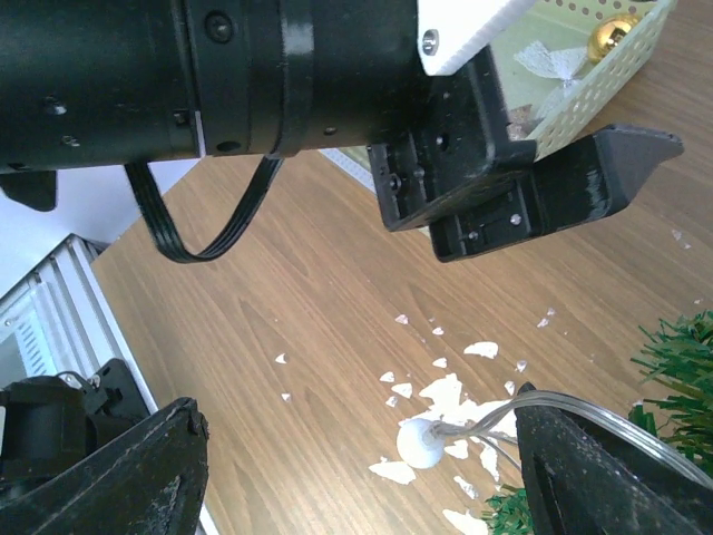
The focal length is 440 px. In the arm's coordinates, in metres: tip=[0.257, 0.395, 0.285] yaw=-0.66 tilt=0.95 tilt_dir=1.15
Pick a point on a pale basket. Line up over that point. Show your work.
Pale basket: pixel (596, 84)
Spot straight below the gripper: (476, 460)
Gap right in the picture ≈ 0.135 m
Gap up in the picture ≈ 0.273 m
Picture right, in the arm's axes = (cos(yaw), sin(yaw)) = (cos(-0.66), sin(-0.66)) = (0.790, -0.613)
Picture up, in the arm's axes = (-sin(yaw), cos(yaw)) = (0.613, 0.790)
Move = gap right × picture right + gap up × picture up = 0.135 × (0.790, -0.613) + 0.273 × (0.613, 0.790) = (0.274, 0.133) m
Goal = tip + move = (0.257, 0.395) + (0.274, 0.133) = (0.531, 0.528) m
Length of the move = √(0.274² + 0.133²) = 0.305 m
Already lined up (within 0.02 m)? 0.305 ≥ 0.02, so no
